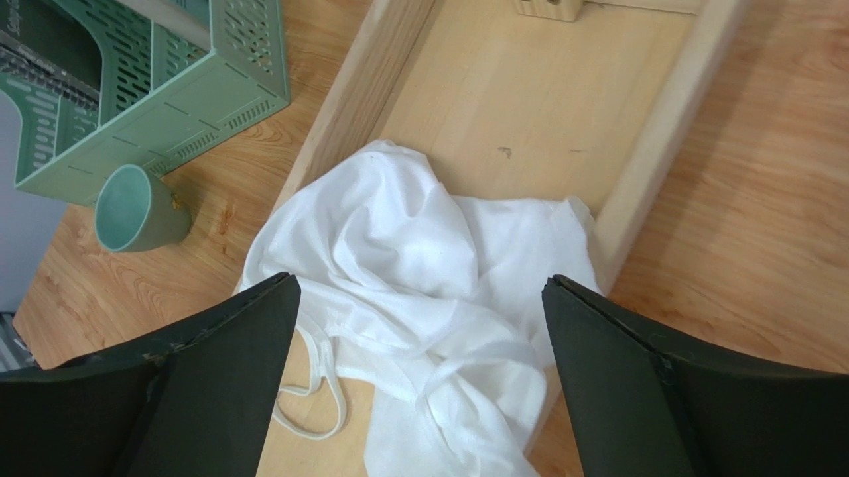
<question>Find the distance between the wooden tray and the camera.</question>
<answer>298 mm</answer>
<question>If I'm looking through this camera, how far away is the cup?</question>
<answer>452 mm</answer>
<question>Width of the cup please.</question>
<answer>92 mm</answer>
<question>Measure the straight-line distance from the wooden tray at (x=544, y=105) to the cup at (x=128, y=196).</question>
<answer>429 mm</answer>
